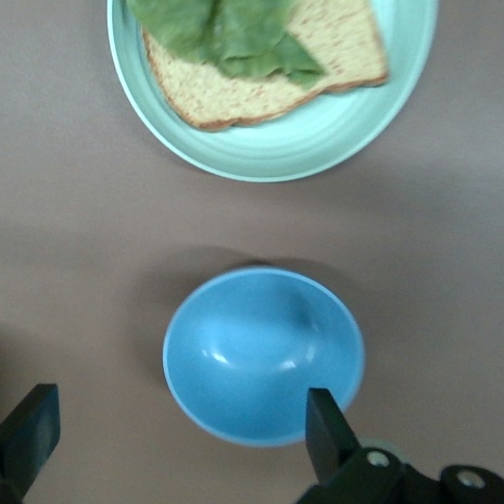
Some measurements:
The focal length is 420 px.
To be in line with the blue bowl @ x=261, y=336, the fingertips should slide 50 mm to the right.
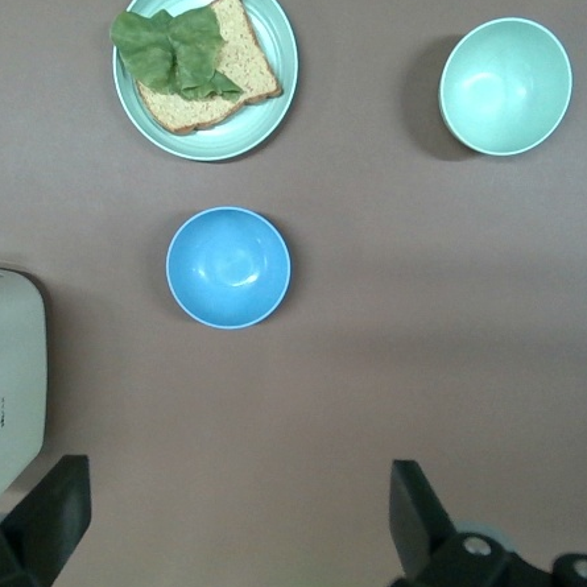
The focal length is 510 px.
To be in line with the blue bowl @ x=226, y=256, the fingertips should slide 45 mm to the left.
